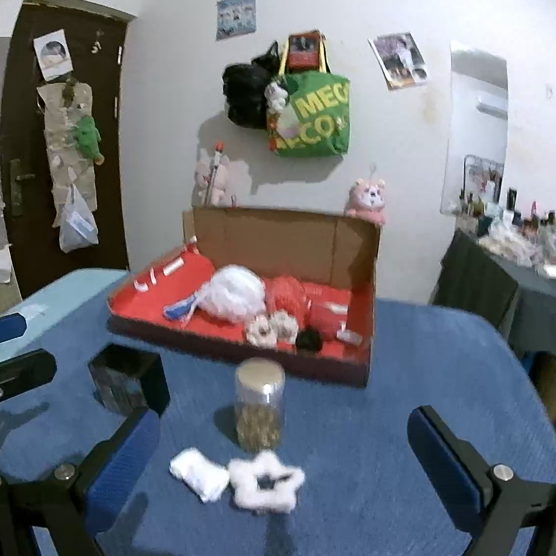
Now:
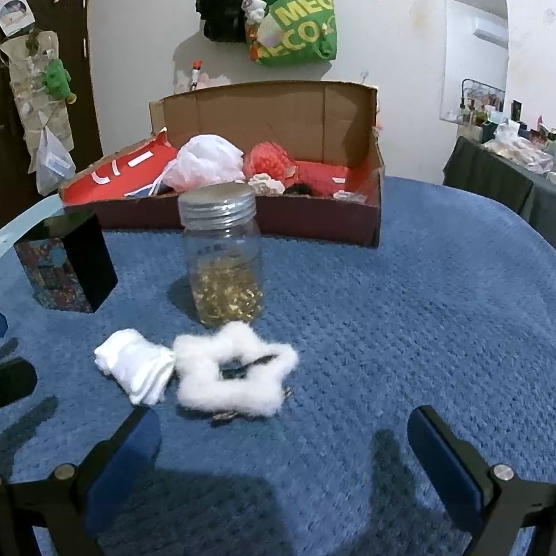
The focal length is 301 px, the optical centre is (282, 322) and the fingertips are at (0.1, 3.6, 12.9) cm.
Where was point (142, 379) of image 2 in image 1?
[210, 488]
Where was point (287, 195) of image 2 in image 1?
[301, 352]
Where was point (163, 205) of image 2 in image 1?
[204, 341]
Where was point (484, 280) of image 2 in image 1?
[448, 411]
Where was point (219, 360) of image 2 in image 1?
[257, 476]
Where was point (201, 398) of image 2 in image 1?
[249, 502]
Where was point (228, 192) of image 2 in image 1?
[268, 375]
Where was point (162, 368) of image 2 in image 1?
[223, 481]
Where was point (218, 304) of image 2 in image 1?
[254, 438]
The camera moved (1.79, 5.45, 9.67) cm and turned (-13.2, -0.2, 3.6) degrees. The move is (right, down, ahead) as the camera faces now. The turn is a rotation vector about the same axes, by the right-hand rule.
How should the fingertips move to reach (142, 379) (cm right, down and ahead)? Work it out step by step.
In image 1: (210, 488)
Lens distortion: significant, but it mostly cancels in the depth
Without the rotation = (210, 488) rotated by (13.2, 0.2, -3.6) degrees = (225, 410)
Parallax in x = 225 − 142 = 83 px
Pixels from centre = 225 − 282 = -57 px
Depth = (focal length × move right − pixels from centre × move ahead) ÷ parallax = (301 × 1.79 − (-57) × 9.67) ÷ 83 = (538.79 − (-551.19)) ÷ 83 = 1089.98 ÷ 83 = 13.1 cm
Right of the camera ≈ -6.7 cm
Down from the camera ≈ 2.8 cm
Offset = (right, down, depth) − fingertips = (-6.7, 2.8, 13.1) − (0.1, 3.6, 12.9) = (-6.8, -0.8, 0.2) cm
Is that point where the fingertips would close? no
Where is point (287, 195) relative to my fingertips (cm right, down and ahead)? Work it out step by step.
In image 1: (301, 352)
Lens distortion: too large to triangulate
Depth by eye ≈ 21.6 cm
Right of the camera ≈ 0.4 cm
Down from the camera ≈ -9.7 cm
Offset = (right, down, depth) − fingertips = (0.4, -9.7, 21.6) − (0.1, 3.6, 12.9) = (0.3, -13.3, 8.7) cm
Is that point where the fingertips would close? no
